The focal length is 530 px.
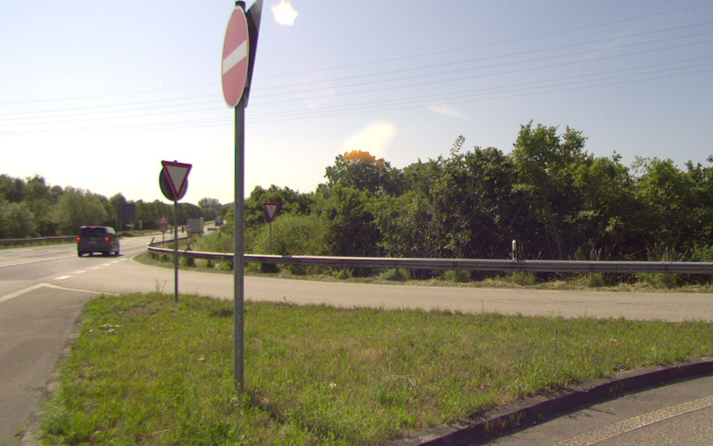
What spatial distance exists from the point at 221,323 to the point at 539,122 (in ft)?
52.6

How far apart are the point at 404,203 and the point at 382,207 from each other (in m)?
2.06

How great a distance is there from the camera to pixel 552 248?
961 inches

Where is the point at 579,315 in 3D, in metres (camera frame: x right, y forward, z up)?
(4.21, 9.74, -1.68)

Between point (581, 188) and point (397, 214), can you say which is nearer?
point (581, 188)

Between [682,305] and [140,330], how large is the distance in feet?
34.1

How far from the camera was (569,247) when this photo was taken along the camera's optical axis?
958 inches

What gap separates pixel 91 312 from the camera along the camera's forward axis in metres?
9.09

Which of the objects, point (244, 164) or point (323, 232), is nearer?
point (244, 164)

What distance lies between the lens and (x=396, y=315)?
8.85 meters

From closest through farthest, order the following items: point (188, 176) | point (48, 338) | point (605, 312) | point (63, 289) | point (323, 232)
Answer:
point (48, 338)
point (605, 312)
point (188, 176)
point (63, 289)
point (323, 232)

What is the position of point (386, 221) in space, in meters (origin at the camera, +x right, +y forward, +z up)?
(1.37, 24.30, 0.04)

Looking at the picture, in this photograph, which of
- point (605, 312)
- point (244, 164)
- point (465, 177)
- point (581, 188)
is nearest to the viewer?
point (244, 164)

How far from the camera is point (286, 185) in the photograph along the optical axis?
188 ft

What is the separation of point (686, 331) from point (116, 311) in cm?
900

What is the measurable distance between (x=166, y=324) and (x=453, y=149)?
1602cm

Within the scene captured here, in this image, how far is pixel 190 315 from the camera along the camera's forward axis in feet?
30.9

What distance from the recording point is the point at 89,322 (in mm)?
8166

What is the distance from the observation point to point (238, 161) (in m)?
4.19

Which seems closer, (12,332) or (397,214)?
(12,332)

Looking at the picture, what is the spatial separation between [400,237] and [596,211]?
8.97m

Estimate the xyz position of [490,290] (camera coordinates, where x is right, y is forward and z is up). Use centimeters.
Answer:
(359, 1406, -175)

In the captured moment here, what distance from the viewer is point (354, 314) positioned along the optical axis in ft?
29.4
